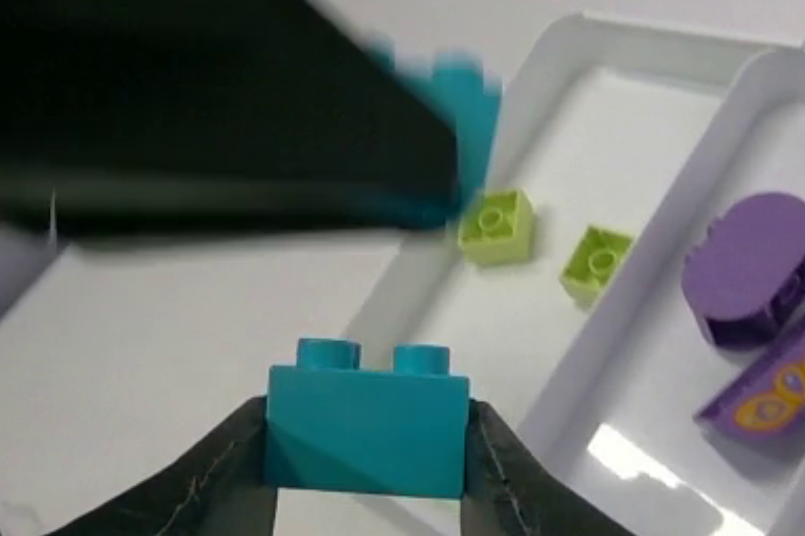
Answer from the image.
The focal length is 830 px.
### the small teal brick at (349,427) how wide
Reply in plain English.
I'd estimate 0.020 meters.

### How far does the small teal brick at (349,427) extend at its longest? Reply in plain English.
Roughly 0.032 meters at its longest.

